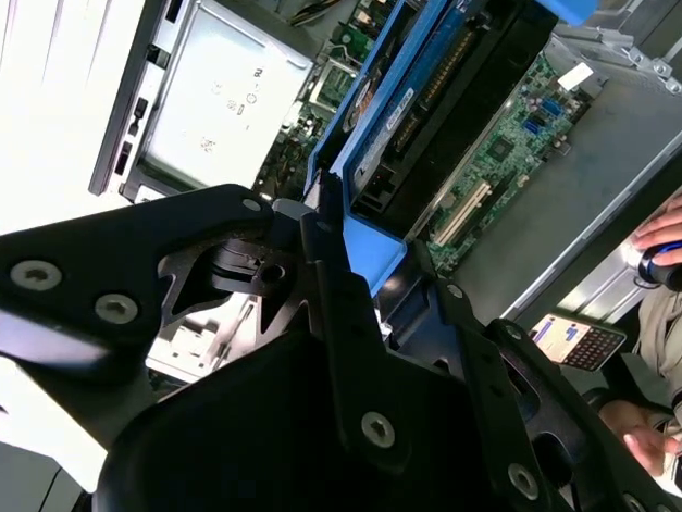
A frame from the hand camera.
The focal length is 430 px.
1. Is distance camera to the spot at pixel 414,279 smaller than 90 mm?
No.
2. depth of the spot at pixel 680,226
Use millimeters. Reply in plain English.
473 mm, roughly.
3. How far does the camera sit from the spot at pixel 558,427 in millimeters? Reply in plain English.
Its depth is about 98 mm.
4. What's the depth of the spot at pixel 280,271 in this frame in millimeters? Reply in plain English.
Roughly 111 mm.
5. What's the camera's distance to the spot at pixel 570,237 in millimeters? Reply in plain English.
About 343 mm.
